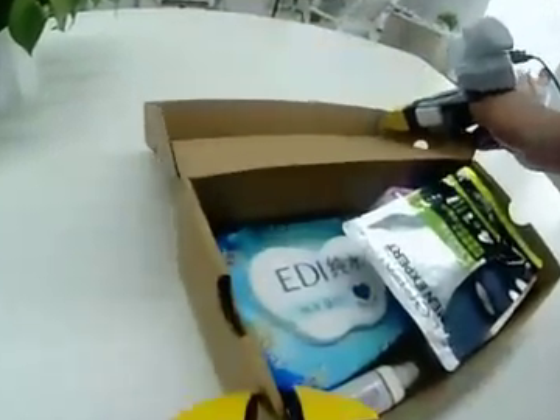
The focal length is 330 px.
Let me know whether the small bottle near (386, 385) is farther from the camera than 400 mm. True or false?

False

what is distance between the brown cardboard shoe box near (201, 241) and the small bottle near (386, 385)
Give it in millimeters.

141 mm

Which would the camera see as farther away: the lid near (279, 125) or the soft blue pack near (311, 294)?

The lid

Is the brown cardboard shoe box near (201, 241) farther from the camera than point (543, 190)? True or false?

False

what's the real distance the soft blue pack near (311, 294) to point (372, 392)
Give it in millimeters.

73 mm

Range to point (246, 55)? Give it in millimeters.

569 mm

I'm wondering how far the lid near (279, 125) is from point (521, 123). Give it in millimeters.

245 mm

